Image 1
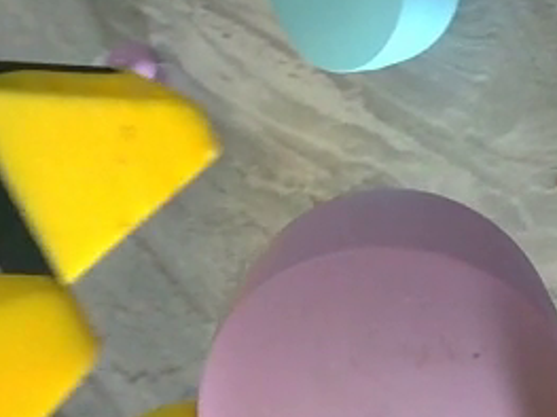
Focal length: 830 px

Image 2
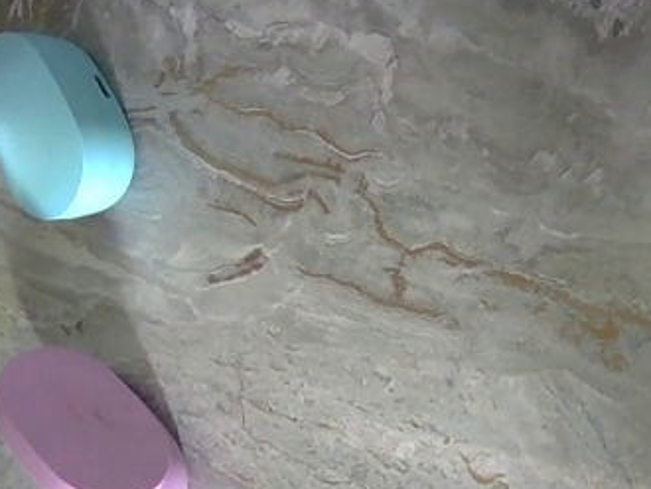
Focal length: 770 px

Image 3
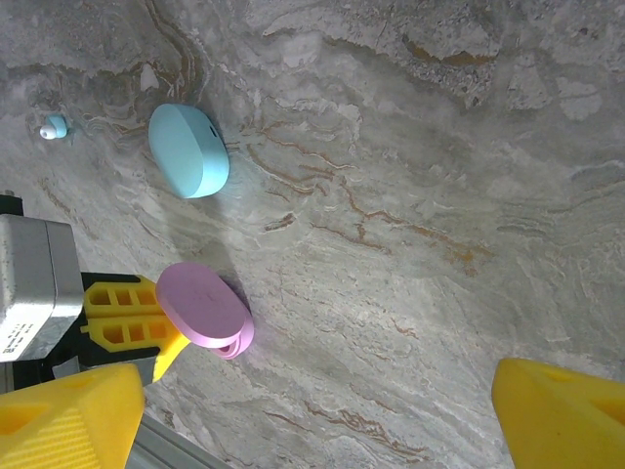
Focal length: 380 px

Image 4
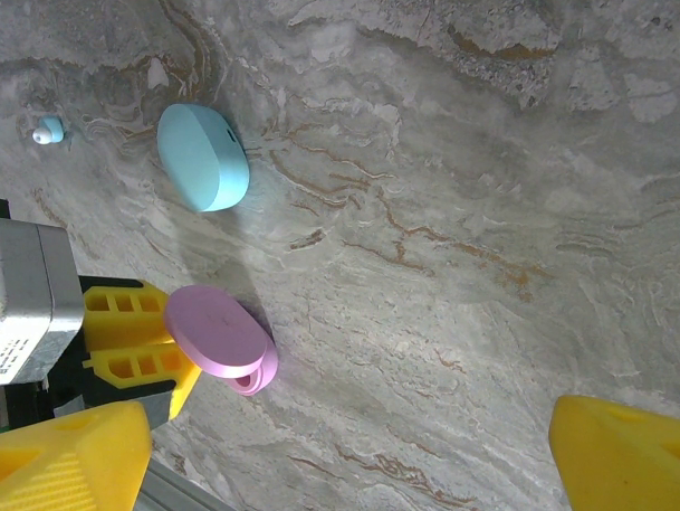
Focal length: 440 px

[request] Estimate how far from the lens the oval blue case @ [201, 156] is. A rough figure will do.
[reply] 9 in.
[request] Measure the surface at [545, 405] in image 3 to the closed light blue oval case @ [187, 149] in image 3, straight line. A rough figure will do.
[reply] Roughly 8 in in a straight line.
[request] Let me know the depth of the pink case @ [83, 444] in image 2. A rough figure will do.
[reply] 8 in, roughly.
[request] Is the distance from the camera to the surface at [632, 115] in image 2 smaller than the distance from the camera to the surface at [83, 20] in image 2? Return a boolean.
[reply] True
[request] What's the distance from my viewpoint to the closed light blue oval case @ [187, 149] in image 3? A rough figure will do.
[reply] I'd say 9 in.
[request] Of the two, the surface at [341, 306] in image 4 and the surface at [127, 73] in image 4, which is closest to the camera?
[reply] Looks like the surface at [341, 306] in image 4.
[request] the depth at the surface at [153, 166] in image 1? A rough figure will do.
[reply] Maybe 8 in.
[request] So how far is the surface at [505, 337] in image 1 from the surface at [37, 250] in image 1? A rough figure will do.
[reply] About 7 in apart.
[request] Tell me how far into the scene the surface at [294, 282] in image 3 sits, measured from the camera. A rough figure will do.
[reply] Approximately 9 in.
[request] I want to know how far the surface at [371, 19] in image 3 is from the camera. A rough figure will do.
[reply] Around 7 in.
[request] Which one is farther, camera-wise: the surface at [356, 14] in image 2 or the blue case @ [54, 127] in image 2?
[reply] I think the blue case @ [54, 127] in image 2.
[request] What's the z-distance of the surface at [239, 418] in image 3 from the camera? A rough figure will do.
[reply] I'd say 11 in.
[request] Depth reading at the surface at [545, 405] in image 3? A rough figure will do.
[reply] About 3 in from the camera.
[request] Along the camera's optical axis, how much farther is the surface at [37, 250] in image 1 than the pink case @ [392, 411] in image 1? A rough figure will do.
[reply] Roughly 6 in.
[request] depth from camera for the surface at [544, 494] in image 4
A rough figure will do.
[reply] 7 in or so.
